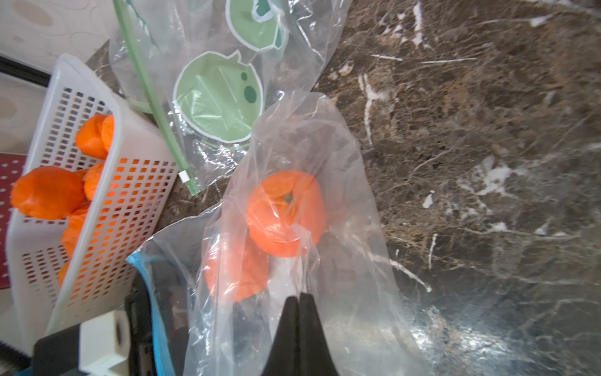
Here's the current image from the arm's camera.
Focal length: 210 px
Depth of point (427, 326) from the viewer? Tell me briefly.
17.2 cm, roughly.
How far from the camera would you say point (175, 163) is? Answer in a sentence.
The camera is 28.2 cm from point (175, 163).
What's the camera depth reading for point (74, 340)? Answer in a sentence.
That's 15.1 cm.
